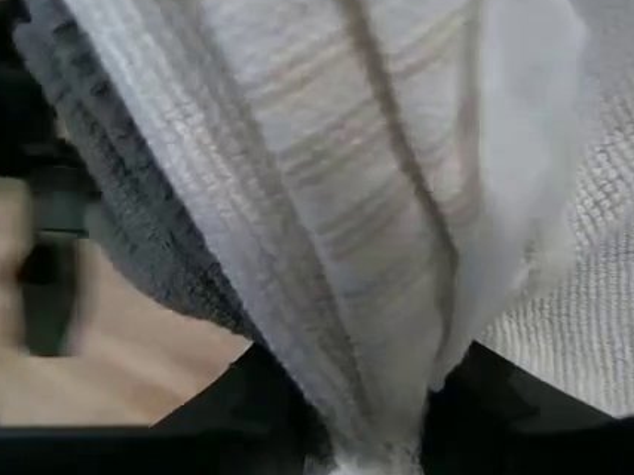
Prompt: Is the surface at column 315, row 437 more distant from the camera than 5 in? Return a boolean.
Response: False

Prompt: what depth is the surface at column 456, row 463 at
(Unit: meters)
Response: 0.073 m

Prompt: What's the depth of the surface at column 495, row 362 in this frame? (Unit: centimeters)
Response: 7.5 cm

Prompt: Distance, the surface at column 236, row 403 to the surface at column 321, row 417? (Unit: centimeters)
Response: 1.9 cm

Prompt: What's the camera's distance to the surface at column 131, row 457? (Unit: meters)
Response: 0.033 m

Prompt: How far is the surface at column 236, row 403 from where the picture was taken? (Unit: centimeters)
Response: 6.2 cm

